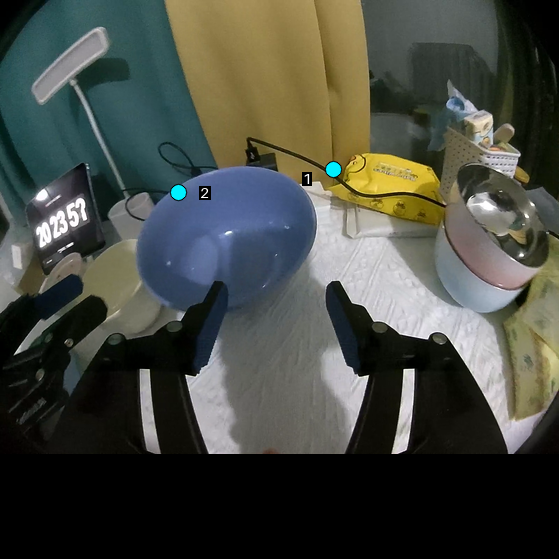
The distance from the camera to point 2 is 21.6 cm.
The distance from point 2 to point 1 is 21.5 cm.
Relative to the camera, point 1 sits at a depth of 30.2 cm.
